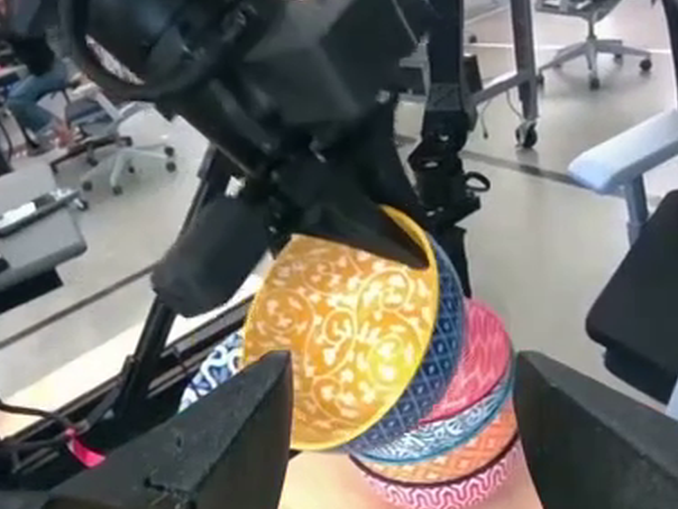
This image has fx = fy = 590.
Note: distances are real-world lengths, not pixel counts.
The vector from the point at (323, 46) to the point at (615, 27) has a length of 3.499 m.
Checking the point at (76, 307) against the point at (439, 331), the farther from the camera turns out to be the point at (76, 307).
The depth of the point at (323, 46) is 0.205 m.
